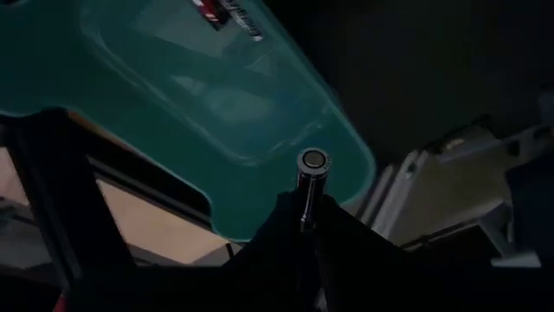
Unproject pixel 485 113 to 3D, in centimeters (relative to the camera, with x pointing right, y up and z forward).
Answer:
(14.2, 3.1, 19.1)

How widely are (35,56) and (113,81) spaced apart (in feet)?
0.116

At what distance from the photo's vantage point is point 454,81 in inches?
6.85

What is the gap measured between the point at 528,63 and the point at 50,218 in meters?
0.263

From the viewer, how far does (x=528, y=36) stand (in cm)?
15.5

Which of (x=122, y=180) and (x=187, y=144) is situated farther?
(x=122, y=180)

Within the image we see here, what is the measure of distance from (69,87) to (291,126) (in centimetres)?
12.3

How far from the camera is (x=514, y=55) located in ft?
0.533

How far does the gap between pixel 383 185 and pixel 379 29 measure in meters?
0.109

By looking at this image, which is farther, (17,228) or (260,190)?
(17,228)

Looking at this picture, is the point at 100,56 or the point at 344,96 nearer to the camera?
the point at 100,56

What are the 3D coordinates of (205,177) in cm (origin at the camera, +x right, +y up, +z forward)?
(-4.8, -1.2, 18.4)

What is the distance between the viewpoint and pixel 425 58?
0.163 m

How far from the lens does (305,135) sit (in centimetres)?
18.8

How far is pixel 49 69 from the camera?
0.132 metres

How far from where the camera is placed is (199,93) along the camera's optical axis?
17.1 cm

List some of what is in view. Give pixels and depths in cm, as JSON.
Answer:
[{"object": "teal tray", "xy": [216, 103], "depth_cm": 17.6}]

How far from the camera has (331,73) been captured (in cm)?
16.9
